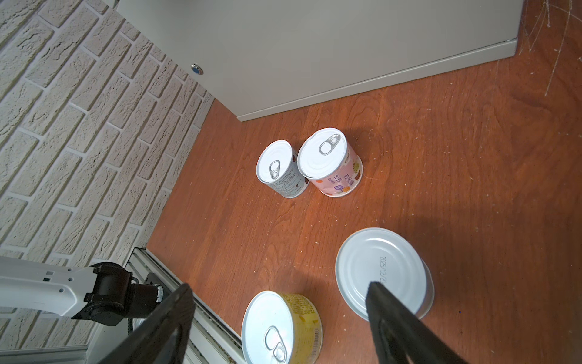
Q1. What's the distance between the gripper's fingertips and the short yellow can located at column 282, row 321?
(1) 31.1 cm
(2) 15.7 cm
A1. 2

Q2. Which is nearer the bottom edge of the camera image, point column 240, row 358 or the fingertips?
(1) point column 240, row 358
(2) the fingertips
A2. 1

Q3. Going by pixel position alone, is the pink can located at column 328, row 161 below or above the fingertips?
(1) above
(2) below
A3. 1

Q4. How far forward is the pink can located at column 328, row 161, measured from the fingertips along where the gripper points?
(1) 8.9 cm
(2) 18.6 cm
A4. 2

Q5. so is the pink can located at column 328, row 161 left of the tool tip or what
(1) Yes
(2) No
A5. 2

